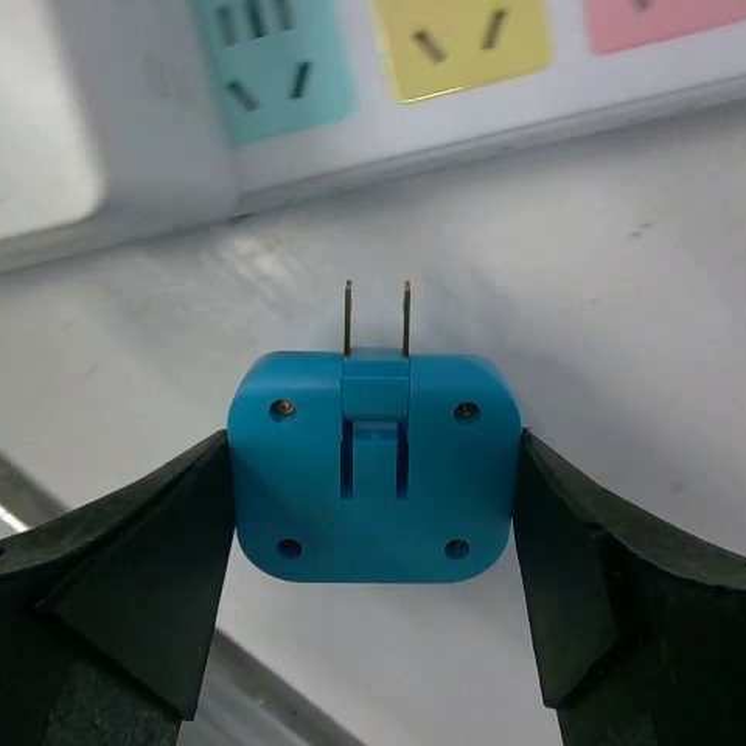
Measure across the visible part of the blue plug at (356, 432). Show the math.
Real size ≈ 6.3 cm
Opposite edges: (229, 432), (519, 432)
Size in pixels = 519 - 229 = 290 px
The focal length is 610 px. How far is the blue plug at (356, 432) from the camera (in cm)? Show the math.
Distance from the camera = focal length * real size / size in pixels = 610 * 6.3 / 290 = 13.3 cm
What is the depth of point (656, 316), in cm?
16.4
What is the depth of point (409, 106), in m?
0.13
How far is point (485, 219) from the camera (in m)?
0.16
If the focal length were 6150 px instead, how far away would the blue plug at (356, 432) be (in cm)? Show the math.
Distance from the camera = focal length * real size / size in pixels = 6150 * 6.3 / 290 = 133.6 cm
